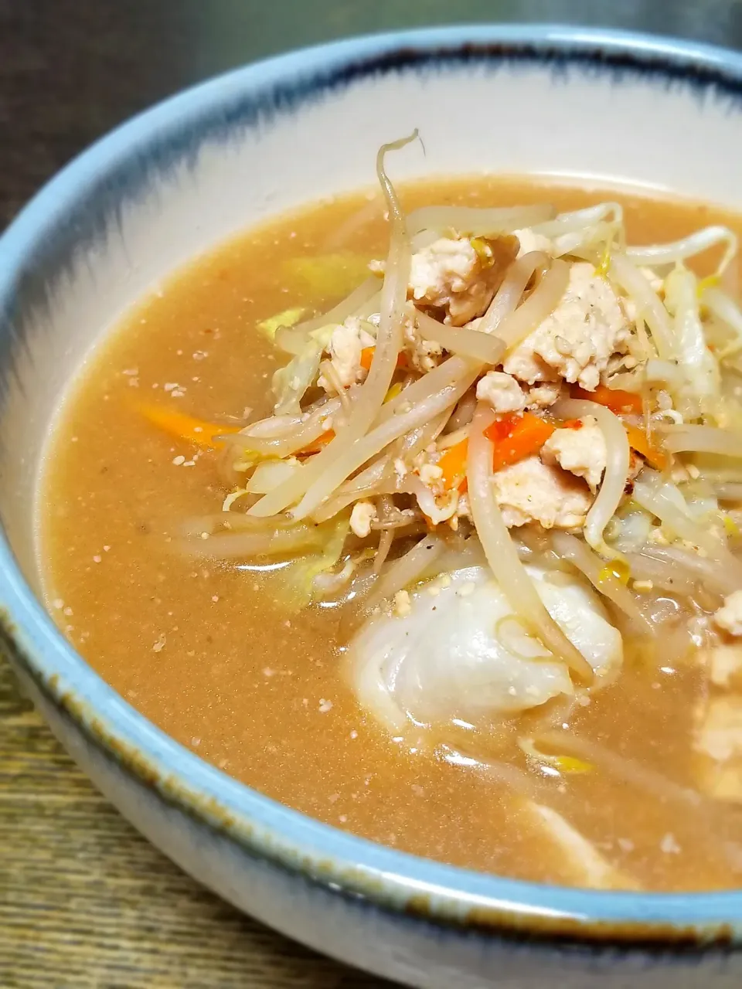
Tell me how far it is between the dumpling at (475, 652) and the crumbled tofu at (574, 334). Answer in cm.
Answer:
Roughly 6.3 cm
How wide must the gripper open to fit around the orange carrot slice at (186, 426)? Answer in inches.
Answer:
Roughly 0.2 in
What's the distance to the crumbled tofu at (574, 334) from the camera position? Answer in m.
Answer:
Roughly 0.267 m
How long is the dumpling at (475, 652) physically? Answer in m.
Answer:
Roughly 0.050 m
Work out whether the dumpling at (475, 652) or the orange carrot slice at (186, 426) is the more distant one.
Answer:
The orange carrot slice
